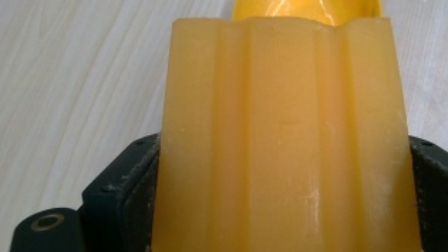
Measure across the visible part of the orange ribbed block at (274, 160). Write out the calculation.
Physical span ≈ 6.5 cm
Edges: (161, 160), (410, 160)
Apparent span = 410 - 161 = 249 px
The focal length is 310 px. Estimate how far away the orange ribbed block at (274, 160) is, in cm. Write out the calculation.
Distance from the camera = focal length · physical span / apparent span = 310 · 6.5 / 249 = 8.1 cm
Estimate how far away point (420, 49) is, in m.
0.209
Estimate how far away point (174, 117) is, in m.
0.083
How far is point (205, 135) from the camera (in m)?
0.082
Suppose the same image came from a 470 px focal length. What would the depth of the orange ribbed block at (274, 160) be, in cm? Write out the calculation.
Distance from the camera = focal length · physical span / apparent span = 470 · 6.5 / 249 = 12.3 cm
